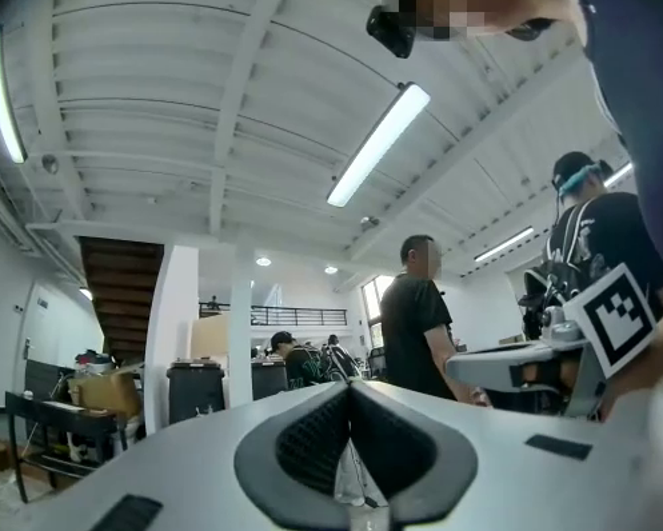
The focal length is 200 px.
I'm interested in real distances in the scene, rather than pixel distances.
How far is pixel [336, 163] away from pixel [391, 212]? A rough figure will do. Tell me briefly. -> Best guess: 0.8 metres.
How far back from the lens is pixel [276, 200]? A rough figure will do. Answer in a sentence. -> Pixel [276, 200] sits about 2.0 metres away.
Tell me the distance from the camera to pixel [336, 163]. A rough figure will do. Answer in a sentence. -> The depth is 1.7 metres.
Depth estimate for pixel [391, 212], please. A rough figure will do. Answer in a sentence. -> The camera is 2.2 metres from pixel [391, 212].
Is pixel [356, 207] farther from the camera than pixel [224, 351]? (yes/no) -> No.
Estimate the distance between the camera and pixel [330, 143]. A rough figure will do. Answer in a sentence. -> I'd estimate 1.5 metres.
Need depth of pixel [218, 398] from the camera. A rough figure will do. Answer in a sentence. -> I'd estimate 1.6 metres.
